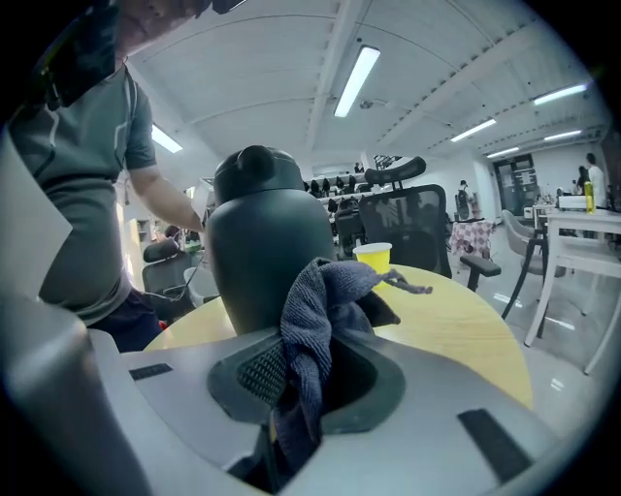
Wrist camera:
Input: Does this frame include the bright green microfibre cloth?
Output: no
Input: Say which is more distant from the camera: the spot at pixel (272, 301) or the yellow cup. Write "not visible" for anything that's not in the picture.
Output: the yellow cup
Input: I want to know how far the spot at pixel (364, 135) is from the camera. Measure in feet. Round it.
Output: around 9 feet
